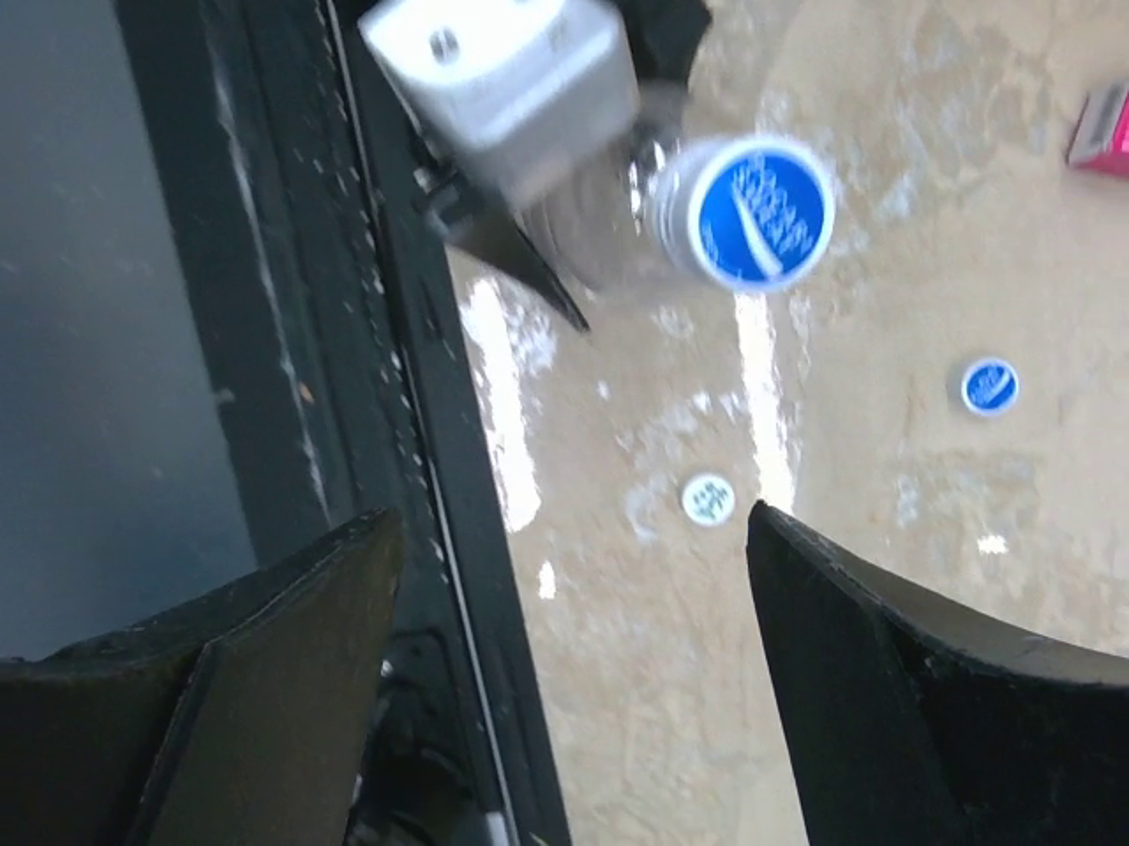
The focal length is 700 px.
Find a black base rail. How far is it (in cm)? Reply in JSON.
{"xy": [265, 355], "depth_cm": 38.9}
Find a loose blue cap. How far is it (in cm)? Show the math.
Position in the image: (986, 385)
Opposite edges: (989, 358), (989, 416)
Size in pixels = 416 - 358 = 58 px
Actual size: about 3.0 cm
Distance from the camera = focal length * actual size / size in pixels = 700 * 3.0 / 58 = 36.2 cm
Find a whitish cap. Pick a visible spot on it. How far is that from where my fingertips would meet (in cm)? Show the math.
Where the fingertips would meet: at (571, 517), depth: about 14.9 cm
Whitish cap: at (706, 497), depth: about 38.3 cm
Ahead = object depth - fingertip depth = 38.3 - 14.9 = 23.4 cm
Right of the fingertips: about 7.2 cm
Down from the fingertips: about 1.7 cm
Straight-line distance = sqrt(ahead^2 + right^2 + down^2) = sqrt(23.4^2 + 7.2^2 + 1.7^2) = 24.5 cm
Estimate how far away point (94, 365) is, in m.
0.397
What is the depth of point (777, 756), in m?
0.417
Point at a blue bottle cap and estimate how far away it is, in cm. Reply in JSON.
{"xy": [761, 212], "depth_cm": 13.3}
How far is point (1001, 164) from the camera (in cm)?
34.9
